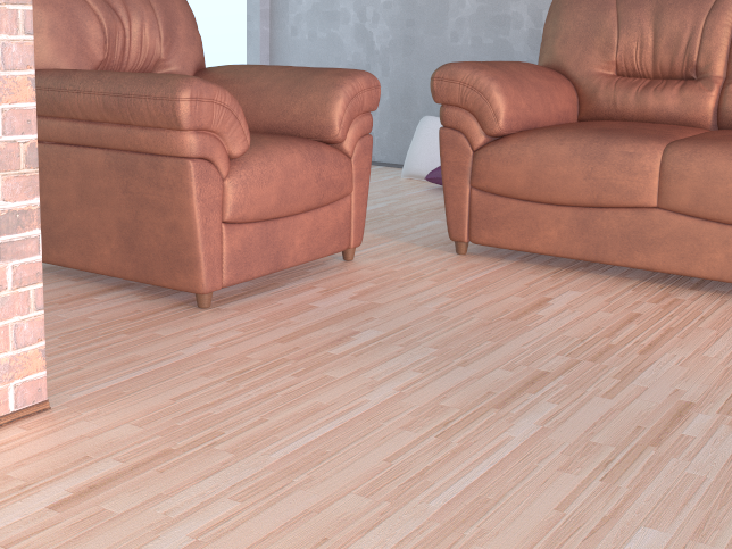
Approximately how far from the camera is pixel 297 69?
3.29 m

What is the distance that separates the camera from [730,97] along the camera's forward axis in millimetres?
3412

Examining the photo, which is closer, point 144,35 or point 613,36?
point 144,35

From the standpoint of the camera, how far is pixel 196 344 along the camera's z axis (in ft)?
8.04

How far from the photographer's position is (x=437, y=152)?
5.02m

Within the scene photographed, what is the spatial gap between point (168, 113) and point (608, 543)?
1.54 metres

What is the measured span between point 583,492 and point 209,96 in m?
1.42

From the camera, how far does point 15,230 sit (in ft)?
6.26

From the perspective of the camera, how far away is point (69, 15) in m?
3.00

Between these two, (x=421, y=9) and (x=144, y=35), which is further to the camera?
(x=421, y=9)

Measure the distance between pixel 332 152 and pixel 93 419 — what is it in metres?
1.35

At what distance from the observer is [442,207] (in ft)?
14.3

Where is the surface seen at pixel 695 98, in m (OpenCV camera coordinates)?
(1.16, -0.62, 3.47)

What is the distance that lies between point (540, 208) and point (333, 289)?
29.6 inches

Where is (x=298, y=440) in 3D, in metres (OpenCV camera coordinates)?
(-0.13, 0.31, 1.91)

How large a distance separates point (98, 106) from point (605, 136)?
1.52 meters

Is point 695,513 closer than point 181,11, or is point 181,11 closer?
point 695,513

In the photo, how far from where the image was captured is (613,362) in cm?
238

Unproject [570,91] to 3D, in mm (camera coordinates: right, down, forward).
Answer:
(766, -687, 3725)

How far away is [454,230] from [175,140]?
117 cm

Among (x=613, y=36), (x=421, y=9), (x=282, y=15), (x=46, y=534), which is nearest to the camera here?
(x=46, y=534)

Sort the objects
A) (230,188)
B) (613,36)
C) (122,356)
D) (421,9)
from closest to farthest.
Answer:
(122,356) → (230,188) → (613,36) → (421,9)

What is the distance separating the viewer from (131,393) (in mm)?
2131
